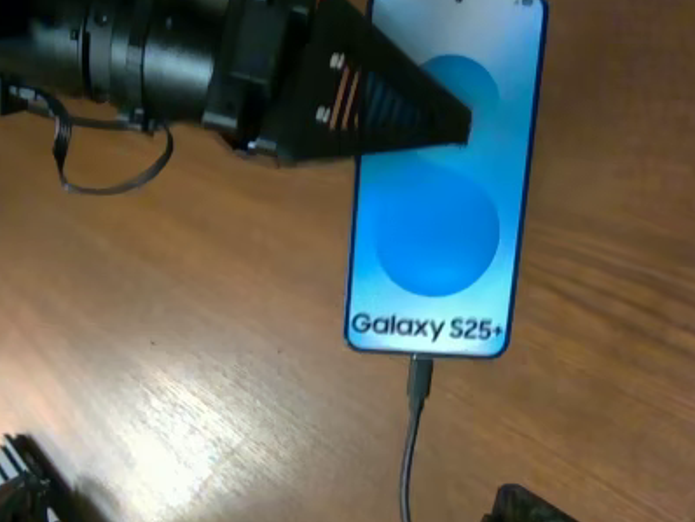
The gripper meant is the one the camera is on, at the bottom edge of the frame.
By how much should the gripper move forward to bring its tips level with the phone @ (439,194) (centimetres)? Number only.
17.1
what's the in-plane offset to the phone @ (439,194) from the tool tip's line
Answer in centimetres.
right 7.1; up 1.1
